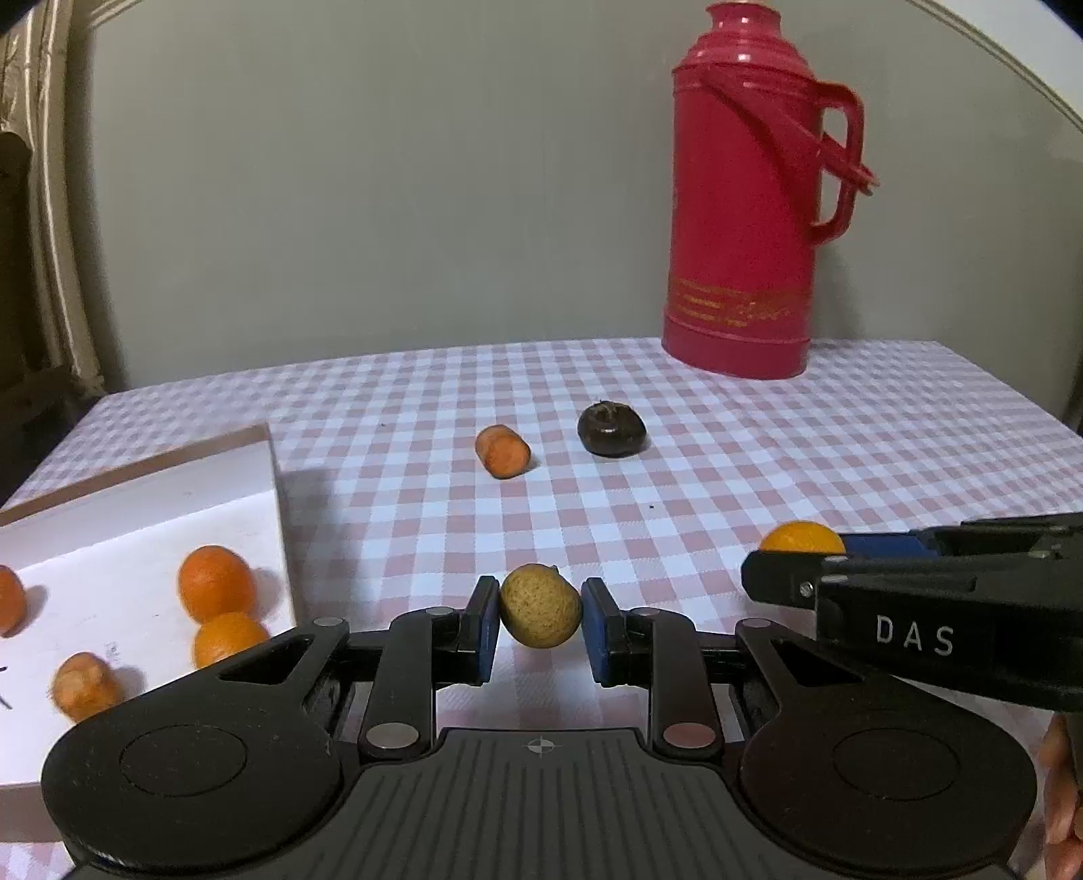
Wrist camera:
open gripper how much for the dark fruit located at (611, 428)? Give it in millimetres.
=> 45
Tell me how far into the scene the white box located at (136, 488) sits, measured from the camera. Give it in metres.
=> 0.235
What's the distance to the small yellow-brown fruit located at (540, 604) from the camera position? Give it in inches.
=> 5.3
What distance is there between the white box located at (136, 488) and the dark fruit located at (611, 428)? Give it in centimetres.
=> 30.1
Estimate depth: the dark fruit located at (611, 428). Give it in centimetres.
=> 30.9
